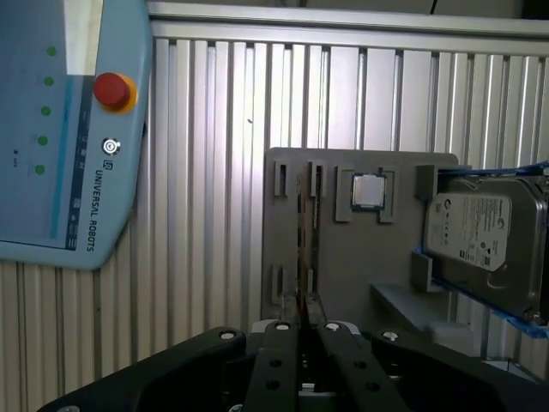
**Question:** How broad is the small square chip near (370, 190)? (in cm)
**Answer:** 3 cm

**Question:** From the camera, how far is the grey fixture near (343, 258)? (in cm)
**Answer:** 36 cm

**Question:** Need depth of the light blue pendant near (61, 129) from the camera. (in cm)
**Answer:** 32 cm

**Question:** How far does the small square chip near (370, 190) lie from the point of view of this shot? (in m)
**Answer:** 0.35 m

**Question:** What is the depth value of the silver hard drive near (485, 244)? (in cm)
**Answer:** 26 cm

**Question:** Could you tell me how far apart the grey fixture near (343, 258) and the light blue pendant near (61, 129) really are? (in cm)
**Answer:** 31 cm

